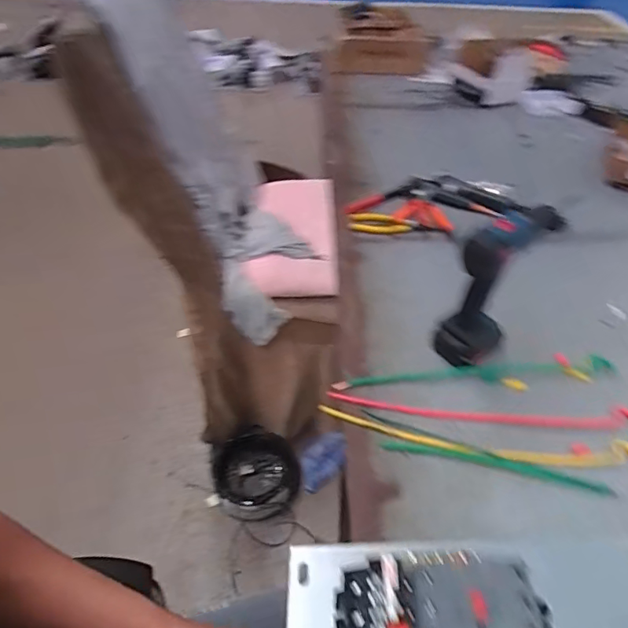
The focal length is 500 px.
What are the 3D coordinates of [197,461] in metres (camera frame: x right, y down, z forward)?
(-0.276, 0.355, 1.251)

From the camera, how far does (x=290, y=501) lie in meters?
1.133

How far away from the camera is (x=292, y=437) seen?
4.021 ft

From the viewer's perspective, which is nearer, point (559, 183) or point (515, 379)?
point (515, 379)

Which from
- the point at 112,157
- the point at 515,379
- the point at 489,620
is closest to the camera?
the point at 489,620

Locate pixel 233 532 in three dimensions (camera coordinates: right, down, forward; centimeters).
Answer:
(-17.2, 48.0, 114.4)

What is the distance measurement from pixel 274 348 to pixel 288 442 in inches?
10.22

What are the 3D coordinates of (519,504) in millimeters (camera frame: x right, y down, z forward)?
(223, 206, 531)

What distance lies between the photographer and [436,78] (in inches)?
53.17

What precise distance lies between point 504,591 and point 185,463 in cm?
100.3

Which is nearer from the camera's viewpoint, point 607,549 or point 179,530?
point 607,549

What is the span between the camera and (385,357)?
710 mm

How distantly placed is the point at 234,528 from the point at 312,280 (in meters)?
0.581

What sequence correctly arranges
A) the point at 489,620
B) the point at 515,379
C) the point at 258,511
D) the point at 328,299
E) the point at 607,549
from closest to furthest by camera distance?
the point at 489,620, the point at 607,549, the point at 515,379, the point at 328,299, the point at 258,511

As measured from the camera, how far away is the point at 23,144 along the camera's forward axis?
7.271ft

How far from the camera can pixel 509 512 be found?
0.526m

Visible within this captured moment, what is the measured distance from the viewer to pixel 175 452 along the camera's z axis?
1.273 m

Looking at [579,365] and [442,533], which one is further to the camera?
[579,365]

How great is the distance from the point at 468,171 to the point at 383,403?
74.1 cm

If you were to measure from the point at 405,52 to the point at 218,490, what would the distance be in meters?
1.302

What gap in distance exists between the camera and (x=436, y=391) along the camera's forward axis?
2.121 ft

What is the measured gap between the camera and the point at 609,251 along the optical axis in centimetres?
85.1

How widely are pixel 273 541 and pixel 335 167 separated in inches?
32.63
